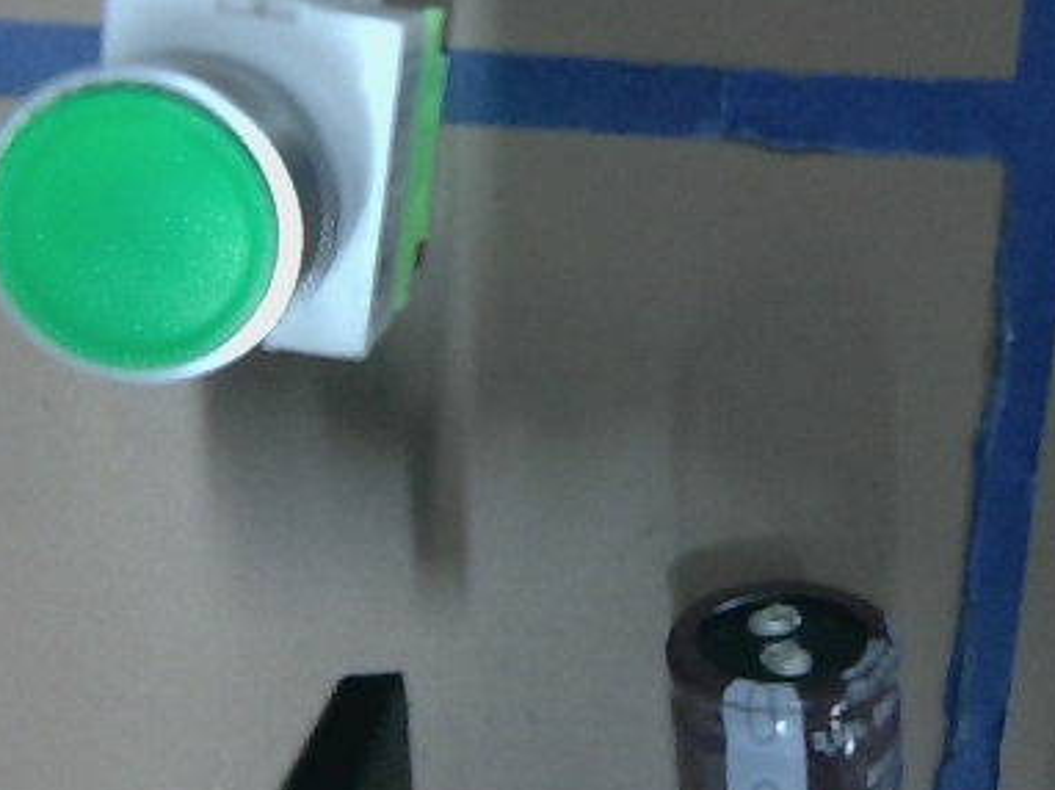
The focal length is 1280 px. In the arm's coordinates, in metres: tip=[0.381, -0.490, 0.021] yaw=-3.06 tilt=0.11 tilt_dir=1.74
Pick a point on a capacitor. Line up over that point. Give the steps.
Capacitor: pixel (788, 697)
Where the gripper would land: (780, 698)
Gap right in the image ≈ 0.000 m
Gap up in the image ≈ 0.004 m
Image right, in the arm's axes = (cos(yaw), sin(yaw)) = (cos(-3.06), sin(-3.06)) = (-0.997, -0.082)
Image up, in the arm's axes = (-sin(yaw), cos(yaw)) = (0.082, -0.997)
Move = gap right · image right + gap up · image up = 0.000 · (-0.997, -0.082) + 0.004 · (0.082, -0.997) = (0.000, -0.004) m
New position = tip + move = (0.381, -0.490) + (0.000, -0.004) = (0.381, -0.494) m
Length of the move = √(0.000² + (-0.004)²) = 0.004 m
Already lined up (within 0.02 m)? 0.004 < 0.02, so yes
